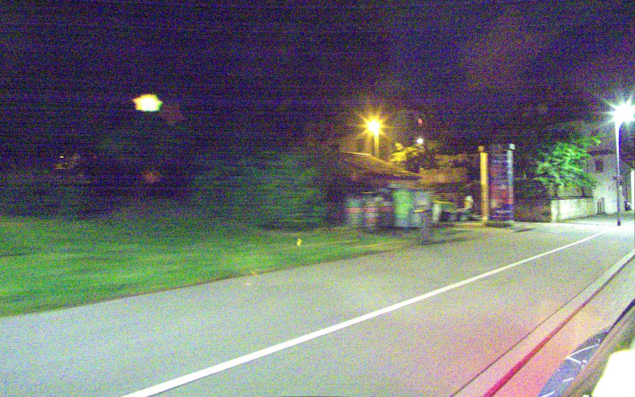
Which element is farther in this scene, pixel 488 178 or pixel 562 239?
pixel 488 178

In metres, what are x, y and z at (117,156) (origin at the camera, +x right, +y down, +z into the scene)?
(-6.79, -1.26, 11.41)

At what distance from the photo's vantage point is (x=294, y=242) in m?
10.1

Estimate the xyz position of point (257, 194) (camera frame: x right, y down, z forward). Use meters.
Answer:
(-2.02, -0.02, 11.83)

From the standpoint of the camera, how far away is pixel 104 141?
1107 centimetres

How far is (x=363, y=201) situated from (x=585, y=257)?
305 inches

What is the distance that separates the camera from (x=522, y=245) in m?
10.1

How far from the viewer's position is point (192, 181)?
13760mm

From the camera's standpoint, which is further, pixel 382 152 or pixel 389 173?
pixel 382 152

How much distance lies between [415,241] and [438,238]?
178cm

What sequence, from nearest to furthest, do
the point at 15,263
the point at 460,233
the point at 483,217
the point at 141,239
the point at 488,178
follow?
the point at 15,263
the point at 141,239
the point at 460,233
the point at 488,178
the point at 483,217

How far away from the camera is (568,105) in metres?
32.6

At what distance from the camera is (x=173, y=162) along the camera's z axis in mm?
12187

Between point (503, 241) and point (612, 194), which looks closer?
point (503, 241)

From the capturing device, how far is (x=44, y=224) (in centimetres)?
1041

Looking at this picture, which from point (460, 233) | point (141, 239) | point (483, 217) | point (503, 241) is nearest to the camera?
point (141, 239)

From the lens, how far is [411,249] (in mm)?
9287

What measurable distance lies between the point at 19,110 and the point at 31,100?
2955 millimetres

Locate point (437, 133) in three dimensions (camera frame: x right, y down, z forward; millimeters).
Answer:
(10940, -5181, 28866)

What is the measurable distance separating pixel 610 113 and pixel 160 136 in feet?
129

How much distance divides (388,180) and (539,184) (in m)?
9.66

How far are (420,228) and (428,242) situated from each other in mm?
502

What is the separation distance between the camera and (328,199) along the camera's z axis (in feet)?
47.3
